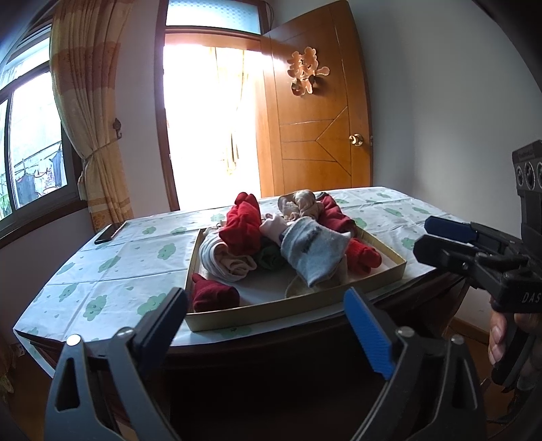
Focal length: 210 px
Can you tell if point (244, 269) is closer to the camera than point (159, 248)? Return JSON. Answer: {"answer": true}
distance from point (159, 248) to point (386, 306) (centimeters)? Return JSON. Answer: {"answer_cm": 37.6}
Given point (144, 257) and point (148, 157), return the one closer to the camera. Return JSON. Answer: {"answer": "point (144, 257)"}
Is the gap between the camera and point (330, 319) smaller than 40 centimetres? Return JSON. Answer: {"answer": true}
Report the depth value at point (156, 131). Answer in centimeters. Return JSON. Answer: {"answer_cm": 83.1}
